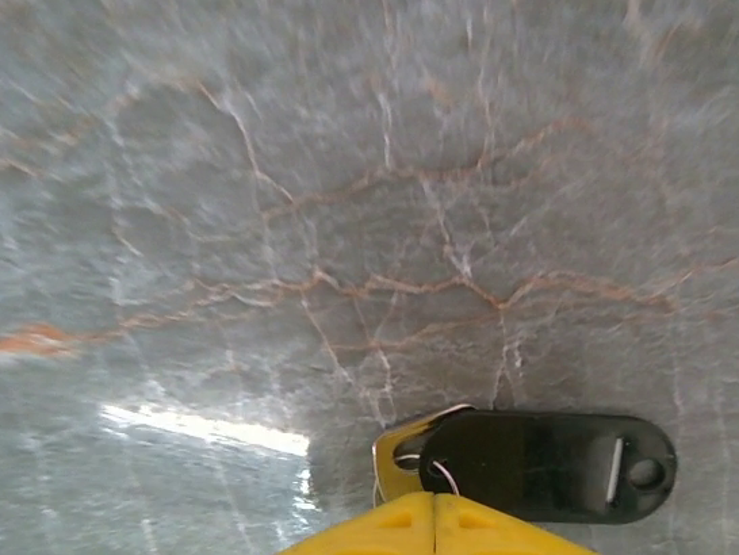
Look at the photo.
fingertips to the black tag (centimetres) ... 2.2
